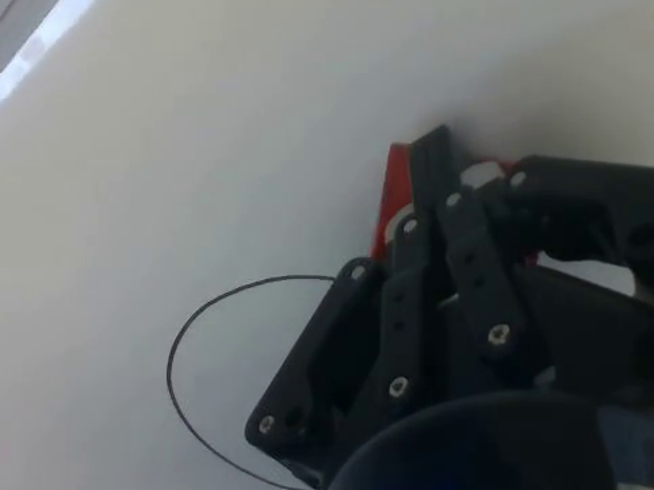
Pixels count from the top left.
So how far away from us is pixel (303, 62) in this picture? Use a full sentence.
The image puts pixel (303, 62) at a depth of 27.6 centimeters.

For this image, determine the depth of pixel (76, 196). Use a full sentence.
Measured from the camera, pixel (76, 196) is 32.6 centimeters away.

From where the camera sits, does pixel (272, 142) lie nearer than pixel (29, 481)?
Yes

